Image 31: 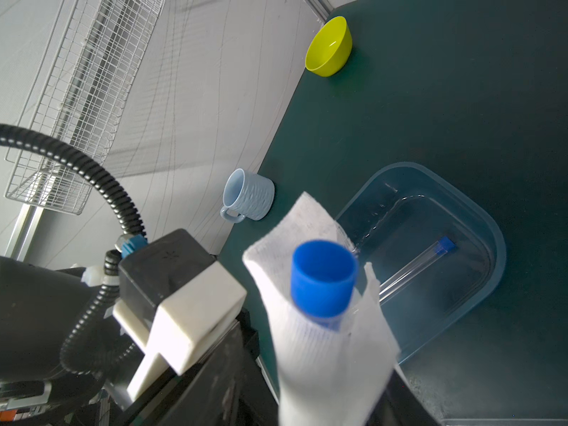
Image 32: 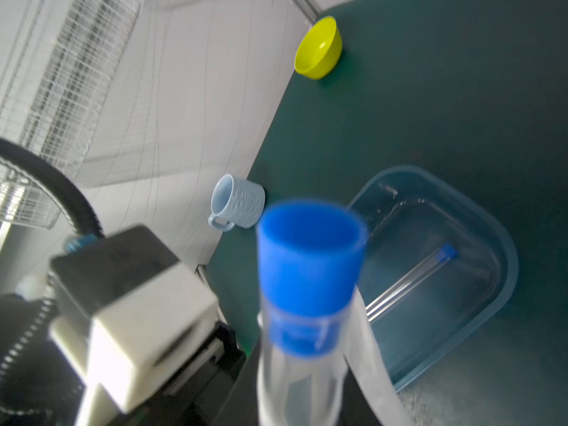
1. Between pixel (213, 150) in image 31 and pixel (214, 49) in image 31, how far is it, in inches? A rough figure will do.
8 inches.
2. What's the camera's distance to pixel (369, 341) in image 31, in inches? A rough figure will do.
3 inches.
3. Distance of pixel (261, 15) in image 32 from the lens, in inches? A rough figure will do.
22 inches.
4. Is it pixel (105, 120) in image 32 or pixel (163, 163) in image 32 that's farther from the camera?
Pixel (163, 163) in image 32.
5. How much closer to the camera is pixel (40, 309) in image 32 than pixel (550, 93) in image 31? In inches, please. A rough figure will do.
5 inches.
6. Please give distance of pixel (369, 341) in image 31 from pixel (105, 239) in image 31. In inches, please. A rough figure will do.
27 inches.
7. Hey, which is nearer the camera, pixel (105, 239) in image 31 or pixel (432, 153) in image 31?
Pixel (432, 153) in image 31.
